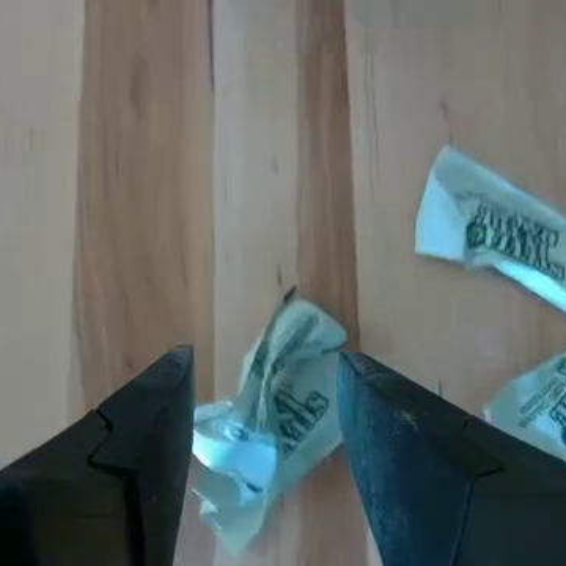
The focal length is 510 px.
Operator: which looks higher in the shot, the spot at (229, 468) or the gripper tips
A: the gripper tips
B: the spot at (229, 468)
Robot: A
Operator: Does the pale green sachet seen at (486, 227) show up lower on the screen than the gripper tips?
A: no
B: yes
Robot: A
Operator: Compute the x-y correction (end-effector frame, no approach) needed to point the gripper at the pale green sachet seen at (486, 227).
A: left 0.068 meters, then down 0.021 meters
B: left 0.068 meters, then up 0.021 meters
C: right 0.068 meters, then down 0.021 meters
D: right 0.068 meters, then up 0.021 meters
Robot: D
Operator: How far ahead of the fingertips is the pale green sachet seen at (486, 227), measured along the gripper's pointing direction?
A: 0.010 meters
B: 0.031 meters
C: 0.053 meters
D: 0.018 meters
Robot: C
